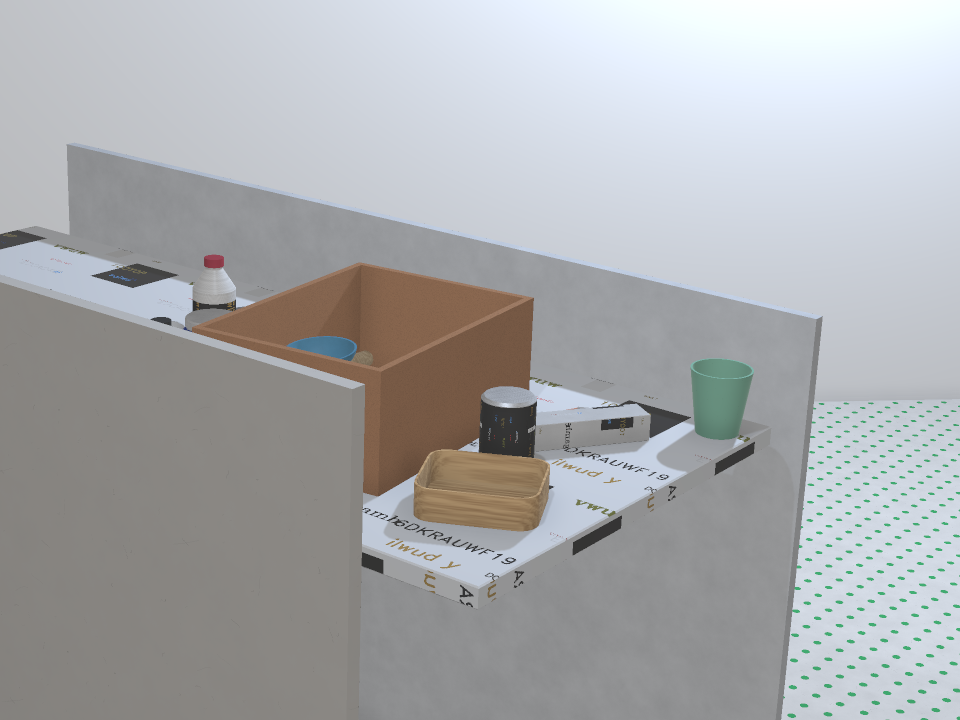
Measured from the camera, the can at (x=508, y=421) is 8 feet away.
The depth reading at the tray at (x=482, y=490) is 8 feet.
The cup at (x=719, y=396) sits 8 feet from the camera.
